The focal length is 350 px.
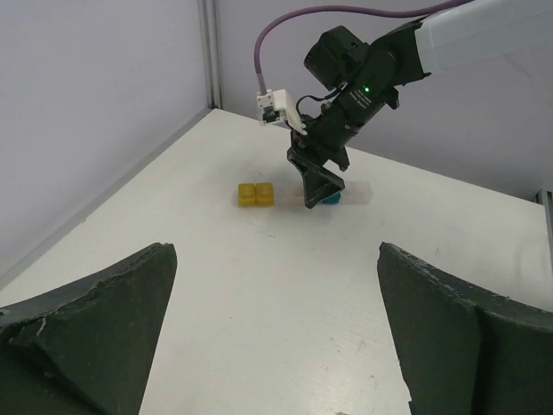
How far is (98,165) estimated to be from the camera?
59.0 centimetres

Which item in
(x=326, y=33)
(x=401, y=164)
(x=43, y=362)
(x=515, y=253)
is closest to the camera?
(x=43, y=362)

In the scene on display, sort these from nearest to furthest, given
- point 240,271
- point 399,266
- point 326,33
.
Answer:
point 399,266 → point 326,33 → point 240,271

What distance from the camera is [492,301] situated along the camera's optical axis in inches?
3.33

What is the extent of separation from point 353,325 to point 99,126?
0.499 metres

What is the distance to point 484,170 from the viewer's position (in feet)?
2.262

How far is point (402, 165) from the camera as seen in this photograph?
0.693 m

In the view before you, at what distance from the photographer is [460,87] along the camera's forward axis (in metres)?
0.613

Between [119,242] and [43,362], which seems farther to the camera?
[119,242]

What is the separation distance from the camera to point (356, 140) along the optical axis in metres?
0.766

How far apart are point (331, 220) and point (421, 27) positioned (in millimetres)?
309

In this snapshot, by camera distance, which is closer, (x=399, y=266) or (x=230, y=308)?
(x=399, y=266)

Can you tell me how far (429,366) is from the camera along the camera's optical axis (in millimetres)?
97

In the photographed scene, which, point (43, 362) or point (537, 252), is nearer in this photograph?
point (43, 362)

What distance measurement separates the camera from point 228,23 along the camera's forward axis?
0.716 metres

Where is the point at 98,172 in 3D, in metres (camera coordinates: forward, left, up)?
(0.595, 0.307, 0.060)

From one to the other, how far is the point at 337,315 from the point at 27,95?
49.8 cm

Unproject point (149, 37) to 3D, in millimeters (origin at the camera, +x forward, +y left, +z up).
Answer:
(604, 221, 297)

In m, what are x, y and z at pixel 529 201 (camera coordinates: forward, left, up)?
(0.688, -0.502, 0.012)

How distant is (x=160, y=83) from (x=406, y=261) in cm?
66.3

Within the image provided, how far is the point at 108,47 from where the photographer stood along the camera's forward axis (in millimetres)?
535

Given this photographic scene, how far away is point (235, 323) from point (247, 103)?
546mm

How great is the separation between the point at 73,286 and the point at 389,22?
655 millimetres
